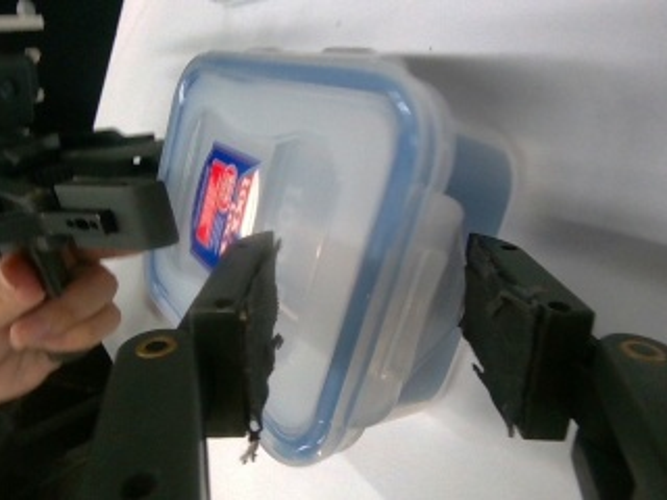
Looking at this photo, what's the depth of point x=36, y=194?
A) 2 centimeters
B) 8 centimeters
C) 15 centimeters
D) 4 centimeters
C
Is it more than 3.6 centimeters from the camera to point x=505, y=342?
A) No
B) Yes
B
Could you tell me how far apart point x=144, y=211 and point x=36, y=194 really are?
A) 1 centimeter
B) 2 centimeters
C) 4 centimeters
C
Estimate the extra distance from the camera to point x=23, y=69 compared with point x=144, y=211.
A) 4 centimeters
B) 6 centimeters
B
